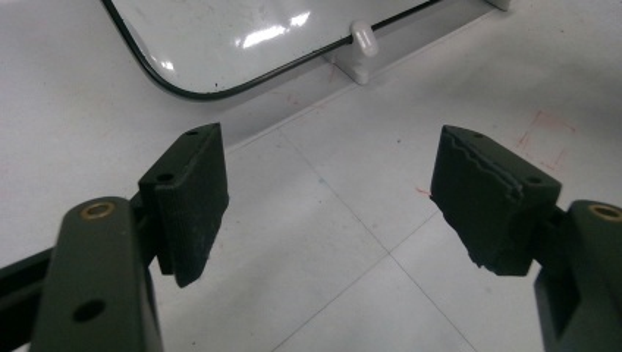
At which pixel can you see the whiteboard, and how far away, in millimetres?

(235, 37), 157 mm

